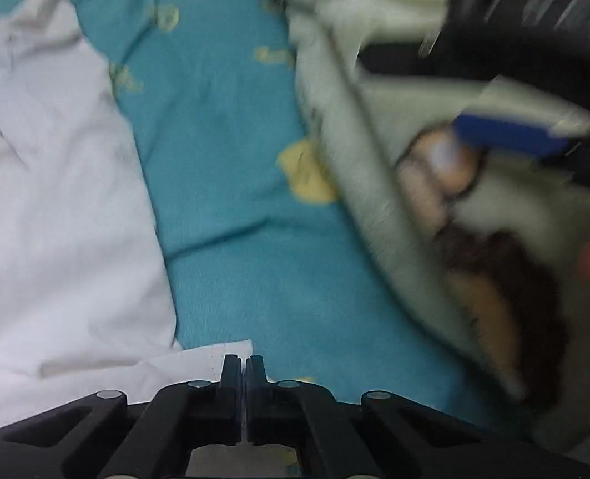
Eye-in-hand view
<question>I'd like the distance from the camera to the spot at (58, 266). (in meters) Use a full sentence.</question>
<answer>Seen from the camera, the spot at (58, 266) lies at a depth of 0.213m.</answer>
<question>Estimate, in the real 3D scene, the distance from the spot at (58, 266) to the spot at (241, 96). (in meters) Use a full sentence.</question>
<answer>The estimated distance from the spot at (241, 96) to the spot at (58, 266) is 0.265m.</answer>
<question>So how far away from us is the spot at (43, 204) in this picture? (in meters) Use a full sentence.</question>
<answer>The spot at (43, 204) sits 0.234m from the camera.</answer>
<question>distance from camera to the spot at (241, 96)? (in meters) Use a full sentence.</question>
<answer>Along the camera's viewing axis, the spot at (241, 96) is 0.404m out.</answer>
<question>What distance is the spot at (337, 51) from the camera at? (in meters) Use a full sentence.</question>
<answer>The spot at (337, 51) appears at a camera distance of 0.352m.</answer>
<question>Figure out whether the spot at (46, 107) or the spot at (249, 375) is nearer the camera. Use a full sentence.</question>
<answer>In this photo, of the spot at (249, 375) and the spot at (46, 107), the one closer to the camera is the spot at (249, 375).</answer>
<question>need distance the spot at (249, 375) to the spot at (43, 204)
(in meters) Use a full sentence.</question>
<answer>The spot at (249, 375) and the spot at (43, 204) are 0.198m apart.</answer>
